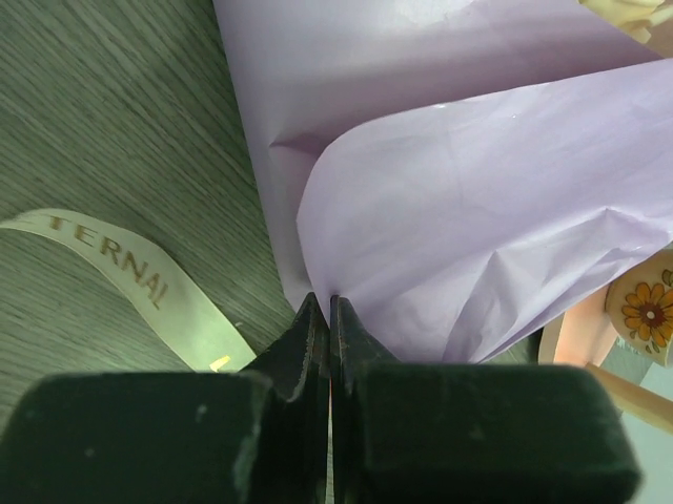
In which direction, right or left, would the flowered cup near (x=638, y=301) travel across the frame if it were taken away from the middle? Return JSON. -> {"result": "right"}
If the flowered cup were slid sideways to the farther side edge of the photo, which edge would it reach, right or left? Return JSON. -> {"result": "left"}
